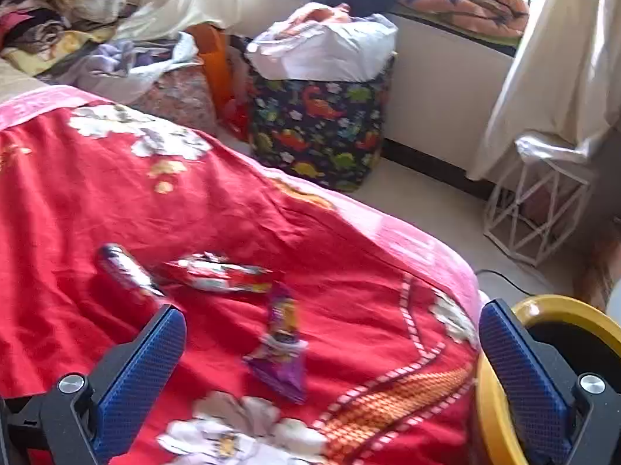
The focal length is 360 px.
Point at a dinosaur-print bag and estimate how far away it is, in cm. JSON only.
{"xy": [320, 132], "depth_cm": 120.1}
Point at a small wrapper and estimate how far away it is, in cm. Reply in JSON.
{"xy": [277, 363], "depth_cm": 22.5}
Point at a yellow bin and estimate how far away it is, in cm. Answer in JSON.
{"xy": [590, 341], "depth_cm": 32.2}
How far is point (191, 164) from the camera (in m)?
0.40
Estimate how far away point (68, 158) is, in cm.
37.2
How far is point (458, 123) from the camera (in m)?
1.41
